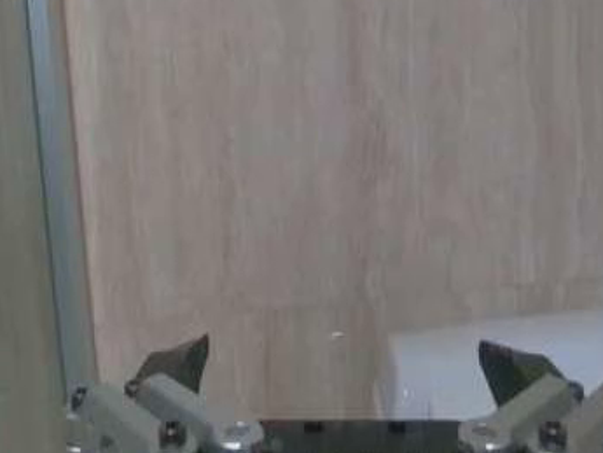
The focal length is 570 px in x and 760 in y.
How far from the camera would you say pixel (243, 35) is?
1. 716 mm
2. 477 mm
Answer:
1
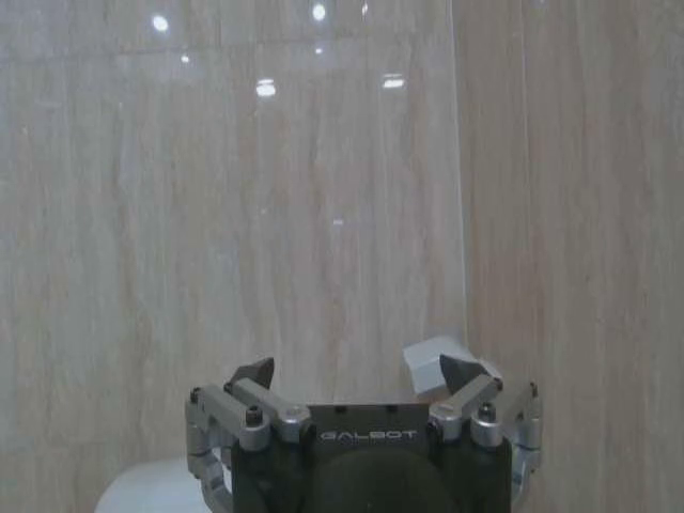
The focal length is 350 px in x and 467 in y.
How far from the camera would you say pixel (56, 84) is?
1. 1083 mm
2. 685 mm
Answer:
2
